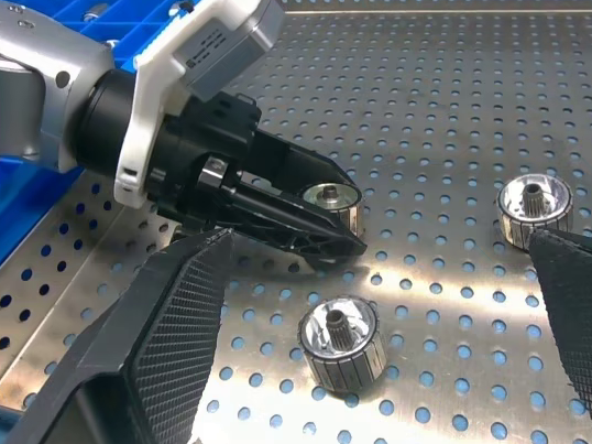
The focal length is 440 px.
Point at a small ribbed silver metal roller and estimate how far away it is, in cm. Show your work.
Position in the image: (339, 335)
Edges: (330, 300), (355, 391)
Size in the image = sqrt((355 - 330)^2 + (391 - 300)^2) = 94 px
Physical size ≈ 4.3 cm
Distance = focal length * physical size / size in the image = 440 * 4.3 / 94 = 20.1 cm
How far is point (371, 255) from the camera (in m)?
0.256
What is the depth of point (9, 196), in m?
0.246
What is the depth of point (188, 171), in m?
0.203
